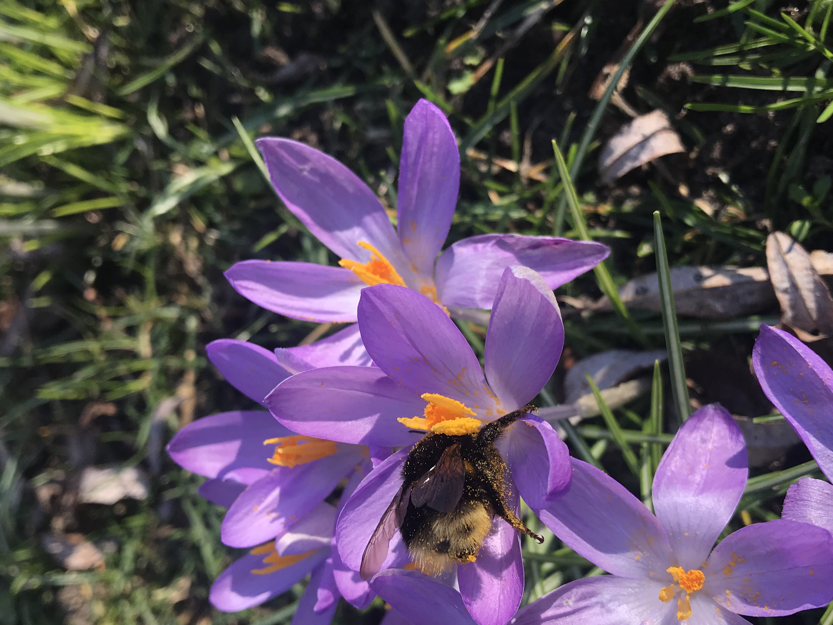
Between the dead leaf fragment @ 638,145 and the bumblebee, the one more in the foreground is the bumblebee.
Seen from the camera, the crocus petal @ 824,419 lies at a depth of 4.1 inches.
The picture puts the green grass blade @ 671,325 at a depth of 4.8 inches.
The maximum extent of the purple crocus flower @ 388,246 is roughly 2.2 inches.
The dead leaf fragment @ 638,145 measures 0.3 inches across.
